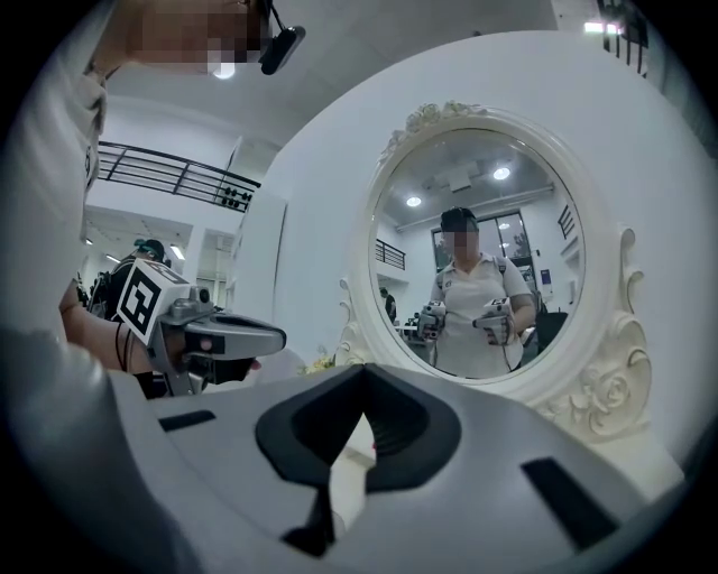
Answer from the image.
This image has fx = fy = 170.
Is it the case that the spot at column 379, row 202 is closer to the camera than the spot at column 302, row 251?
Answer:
yes
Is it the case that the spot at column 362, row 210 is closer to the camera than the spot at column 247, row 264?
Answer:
yes
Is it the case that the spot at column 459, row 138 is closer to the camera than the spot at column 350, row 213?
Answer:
yes
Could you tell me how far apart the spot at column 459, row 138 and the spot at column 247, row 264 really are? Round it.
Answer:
It's about 115 cm.
